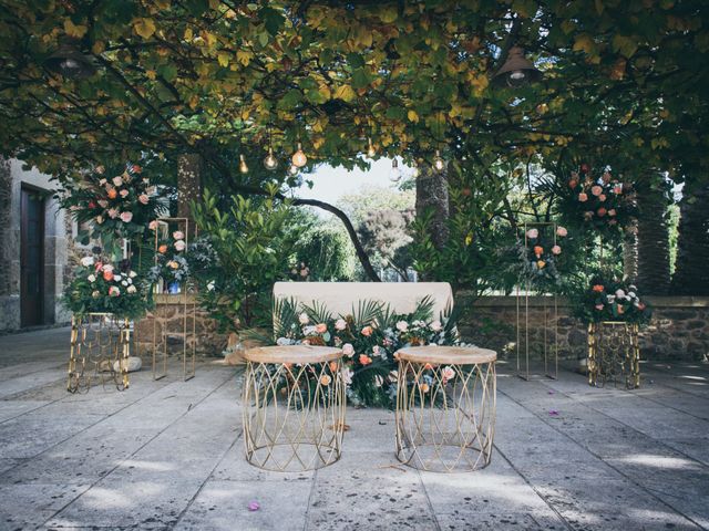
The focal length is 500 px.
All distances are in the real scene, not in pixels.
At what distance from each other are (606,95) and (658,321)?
12.9ft

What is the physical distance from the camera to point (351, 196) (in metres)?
49.3

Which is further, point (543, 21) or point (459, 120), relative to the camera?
point (459, 120)

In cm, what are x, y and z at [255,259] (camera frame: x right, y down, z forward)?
(-123, -8, 626)

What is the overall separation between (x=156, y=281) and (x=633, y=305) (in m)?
5.40

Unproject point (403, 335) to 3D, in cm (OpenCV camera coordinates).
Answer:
(47, 67, 477)

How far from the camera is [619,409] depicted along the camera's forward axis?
177 inches

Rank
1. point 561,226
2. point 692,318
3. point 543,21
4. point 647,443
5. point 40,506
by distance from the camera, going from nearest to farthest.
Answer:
1. point 40,506
2. point 647,443
3. point 543,21
4. point 561,226
5. point 692,318

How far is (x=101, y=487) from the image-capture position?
2.67 m

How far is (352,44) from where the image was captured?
4.65 meters

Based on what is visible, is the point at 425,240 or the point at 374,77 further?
the point at 425,240

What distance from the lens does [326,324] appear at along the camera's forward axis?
479cm

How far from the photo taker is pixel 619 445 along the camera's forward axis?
11.3 feet

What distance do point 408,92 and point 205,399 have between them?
14.2ft

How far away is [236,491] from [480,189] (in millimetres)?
5351

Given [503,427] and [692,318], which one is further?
[692,318]

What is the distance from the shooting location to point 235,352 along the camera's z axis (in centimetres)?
672

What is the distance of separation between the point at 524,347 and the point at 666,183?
10.5 feet

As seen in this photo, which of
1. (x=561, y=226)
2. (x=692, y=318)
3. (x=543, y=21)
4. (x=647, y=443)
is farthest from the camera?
(x=692, y=318)

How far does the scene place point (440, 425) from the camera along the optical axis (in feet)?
13.2

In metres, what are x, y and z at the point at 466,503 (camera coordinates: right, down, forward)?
(0.56, 1.18, 2.49)

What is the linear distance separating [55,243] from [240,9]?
10.5 m

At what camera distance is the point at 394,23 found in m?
4.38
